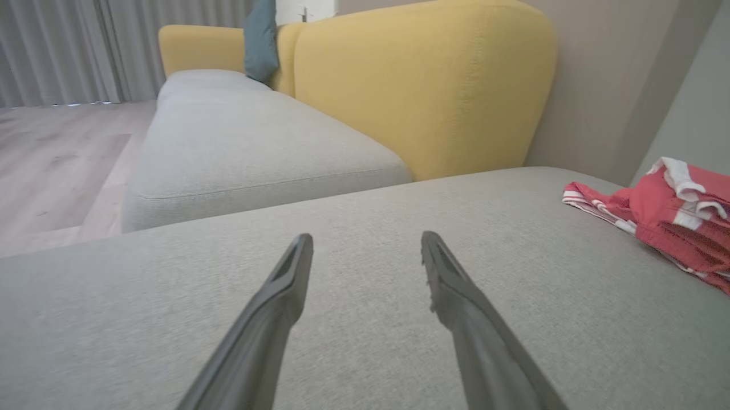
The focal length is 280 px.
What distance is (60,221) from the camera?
2.931ft

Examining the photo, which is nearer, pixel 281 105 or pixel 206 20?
pixel 281 105

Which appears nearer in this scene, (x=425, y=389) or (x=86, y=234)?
(x=425, y=389)

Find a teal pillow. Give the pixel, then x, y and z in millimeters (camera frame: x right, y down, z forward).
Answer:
(260,40), at (-571, -973, 1501)

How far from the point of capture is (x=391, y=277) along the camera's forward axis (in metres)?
0.23

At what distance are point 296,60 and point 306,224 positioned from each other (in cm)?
131.9

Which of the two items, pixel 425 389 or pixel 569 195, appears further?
pixel 569 195

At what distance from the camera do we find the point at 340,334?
17.9 centimetres

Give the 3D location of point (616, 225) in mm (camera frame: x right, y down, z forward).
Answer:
(311, 9, 333)

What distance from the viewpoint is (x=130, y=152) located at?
148.7 cm

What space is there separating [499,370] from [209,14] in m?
3.79

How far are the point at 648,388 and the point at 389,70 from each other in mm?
753

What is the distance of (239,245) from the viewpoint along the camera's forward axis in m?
0.26

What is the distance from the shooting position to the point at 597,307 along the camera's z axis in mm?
214

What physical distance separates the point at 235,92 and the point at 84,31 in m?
2.54

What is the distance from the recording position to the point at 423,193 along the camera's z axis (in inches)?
15.26

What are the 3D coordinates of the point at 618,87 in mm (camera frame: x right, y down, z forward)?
(541, -277, 567)

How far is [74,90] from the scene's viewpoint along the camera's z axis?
245.5 cm
